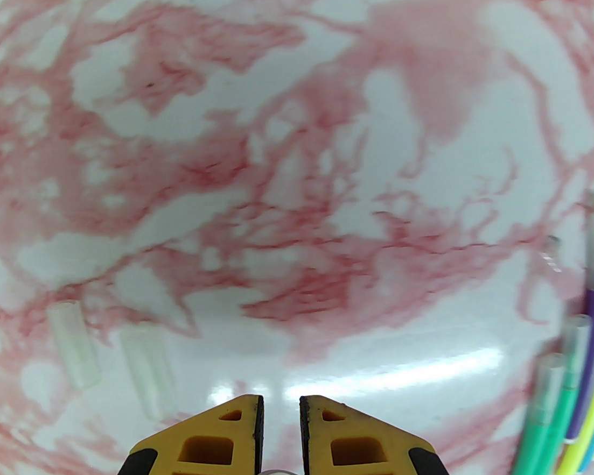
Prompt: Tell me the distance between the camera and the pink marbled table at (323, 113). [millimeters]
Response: Roughly 117 millimetres.

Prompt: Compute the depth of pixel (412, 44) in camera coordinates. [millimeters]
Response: It's 113 millimetres away.

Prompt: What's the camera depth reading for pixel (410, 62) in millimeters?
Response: Pixel (410, 62) sits about 114 millimetres away.

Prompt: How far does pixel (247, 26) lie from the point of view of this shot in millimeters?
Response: It's 111 millimetres away.

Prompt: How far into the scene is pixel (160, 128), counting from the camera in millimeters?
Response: Approximately 117 millimetres.

